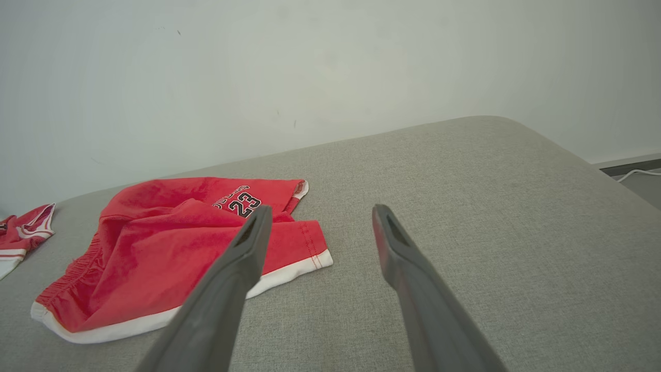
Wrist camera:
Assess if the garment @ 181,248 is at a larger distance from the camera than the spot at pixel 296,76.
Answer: No.
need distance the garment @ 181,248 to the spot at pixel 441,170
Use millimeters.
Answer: 322 mm.
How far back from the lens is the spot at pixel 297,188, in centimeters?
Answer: 33.7 cm.
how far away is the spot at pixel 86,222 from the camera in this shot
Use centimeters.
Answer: 40.6 cm.
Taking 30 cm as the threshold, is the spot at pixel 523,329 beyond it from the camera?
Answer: No.
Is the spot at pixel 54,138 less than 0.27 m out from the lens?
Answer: No.
